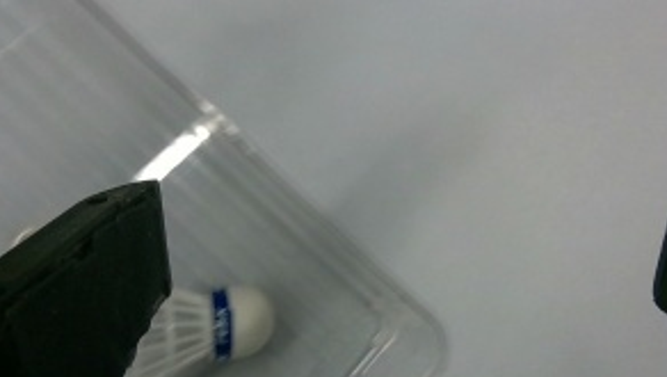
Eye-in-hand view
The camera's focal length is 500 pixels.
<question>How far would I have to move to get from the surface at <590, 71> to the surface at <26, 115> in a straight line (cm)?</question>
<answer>25.1 centimetres.</answer>
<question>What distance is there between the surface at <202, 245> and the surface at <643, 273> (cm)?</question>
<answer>19.3 centimetres.</answer>
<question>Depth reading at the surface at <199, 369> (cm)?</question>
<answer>19.6 centimetres.</answer>
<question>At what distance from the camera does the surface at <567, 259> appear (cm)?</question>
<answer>21.4 centimetres.</answer>
